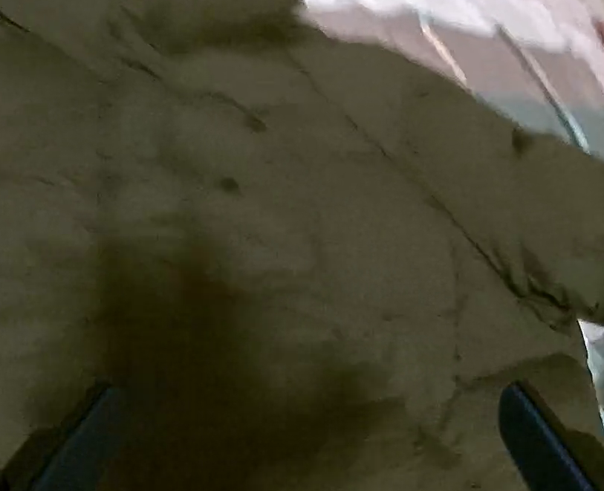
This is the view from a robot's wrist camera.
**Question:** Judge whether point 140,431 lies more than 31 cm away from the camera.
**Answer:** No

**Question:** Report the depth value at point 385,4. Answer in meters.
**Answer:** 0.475 m

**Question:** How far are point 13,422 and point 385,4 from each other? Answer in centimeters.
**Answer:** 53.0 cm

